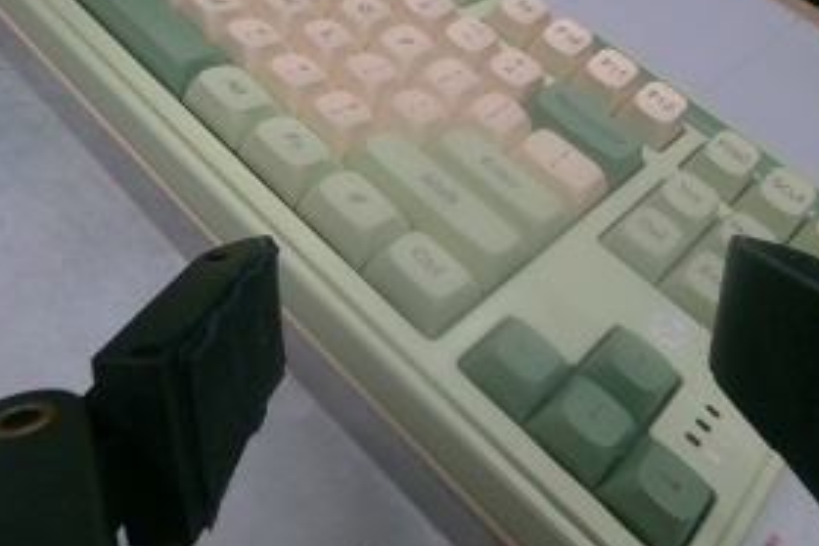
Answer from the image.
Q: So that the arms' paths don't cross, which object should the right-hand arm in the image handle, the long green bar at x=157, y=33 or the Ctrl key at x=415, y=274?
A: The Ctrl key
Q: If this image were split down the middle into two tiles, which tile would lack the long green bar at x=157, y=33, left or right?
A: Right
